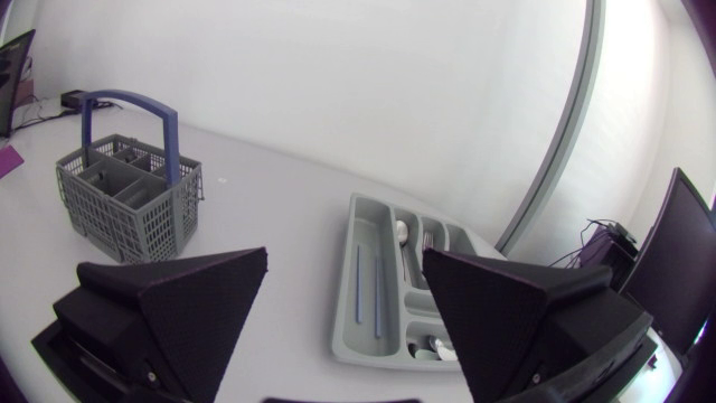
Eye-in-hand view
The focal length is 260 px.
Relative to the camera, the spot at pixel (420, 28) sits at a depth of 61.5 centimeters.
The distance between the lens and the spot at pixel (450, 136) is 74.8 centimeters.
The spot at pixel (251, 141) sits 77.8 centimeters from the camera.
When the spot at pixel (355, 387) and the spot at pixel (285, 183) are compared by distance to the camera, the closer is the spot at pixel (355, 387).
